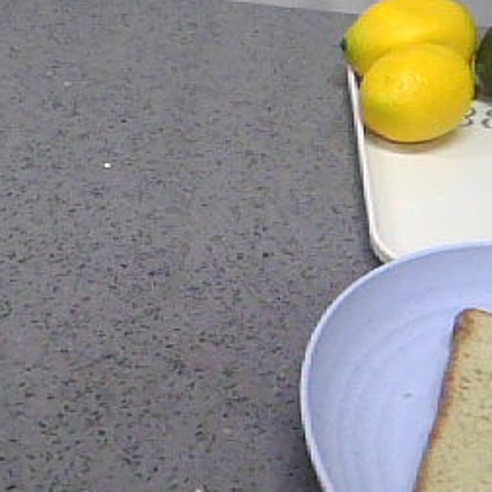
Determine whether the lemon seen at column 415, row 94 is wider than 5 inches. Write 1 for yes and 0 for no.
0
